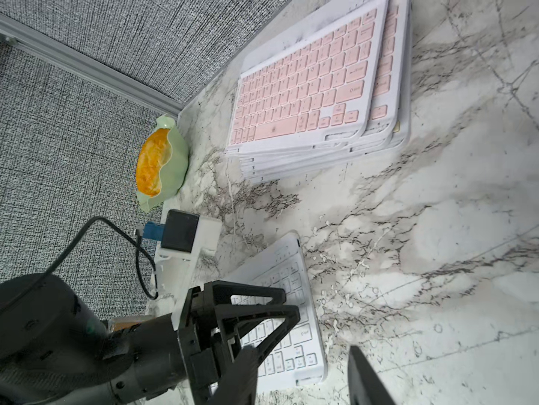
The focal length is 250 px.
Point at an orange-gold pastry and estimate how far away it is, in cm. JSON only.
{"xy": [154, 157], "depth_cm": 55.7}
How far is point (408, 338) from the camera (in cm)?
19.8
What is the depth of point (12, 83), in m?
0.581
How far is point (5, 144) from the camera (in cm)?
56.9
